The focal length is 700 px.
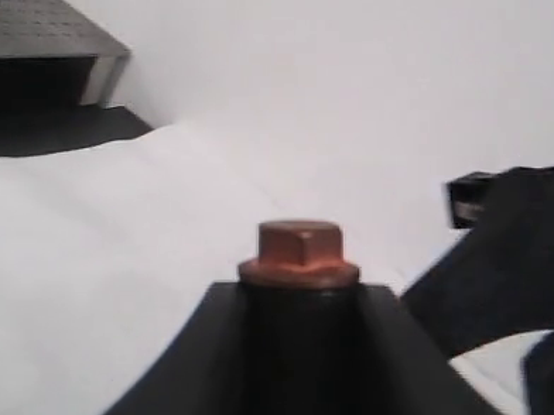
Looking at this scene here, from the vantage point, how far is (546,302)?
0.709ft

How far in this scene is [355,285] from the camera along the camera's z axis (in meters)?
0.11

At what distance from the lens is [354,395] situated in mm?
110

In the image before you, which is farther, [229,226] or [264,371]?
[229,226]

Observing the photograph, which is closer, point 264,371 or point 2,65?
point 264,371

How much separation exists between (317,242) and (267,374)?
0.02 m

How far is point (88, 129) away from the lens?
772 millimetres

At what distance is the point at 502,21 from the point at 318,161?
0.809 feet

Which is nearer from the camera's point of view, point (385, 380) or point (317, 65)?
point (385, 380)

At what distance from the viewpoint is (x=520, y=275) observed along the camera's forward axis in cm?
21.2

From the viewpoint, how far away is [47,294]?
0.53 meters

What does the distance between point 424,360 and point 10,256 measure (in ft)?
1.64

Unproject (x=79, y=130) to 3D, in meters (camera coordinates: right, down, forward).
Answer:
(-0.213, -0.084, 0.759)

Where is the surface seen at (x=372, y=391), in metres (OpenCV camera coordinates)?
(0.013, 0.025, 0.096)

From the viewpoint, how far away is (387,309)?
0.10m

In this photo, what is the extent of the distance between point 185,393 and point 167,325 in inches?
19.48

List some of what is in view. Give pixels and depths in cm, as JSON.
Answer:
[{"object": "black sleeve", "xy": [297, 405], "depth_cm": 10.6}, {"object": "copper bolt", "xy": [294, 249], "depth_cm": 10.9}]

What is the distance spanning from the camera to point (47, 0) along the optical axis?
2.765 ft
